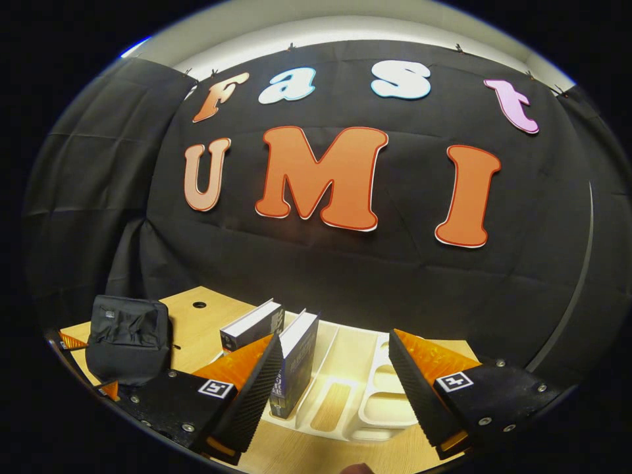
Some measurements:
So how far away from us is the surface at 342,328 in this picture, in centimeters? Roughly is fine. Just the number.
38
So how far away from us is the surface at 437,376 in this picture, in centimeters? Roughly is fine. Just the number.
7
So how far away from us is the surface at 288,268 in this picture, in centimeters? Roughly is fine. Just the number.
64
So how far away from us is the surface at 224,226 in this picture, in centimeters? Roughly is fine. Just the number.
69
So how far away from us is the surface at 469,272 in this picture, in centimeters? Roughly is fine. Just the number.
46
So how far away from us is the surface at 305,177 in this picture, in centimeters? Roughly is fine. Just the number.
56
